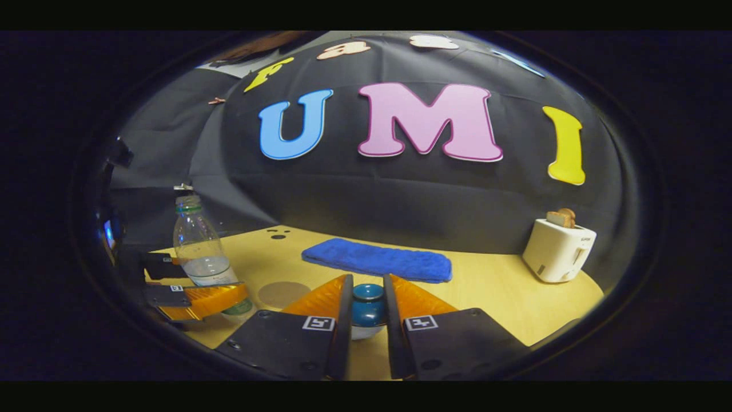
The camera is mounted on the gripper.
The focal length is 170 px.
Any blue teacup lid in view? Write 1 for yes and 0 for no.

1

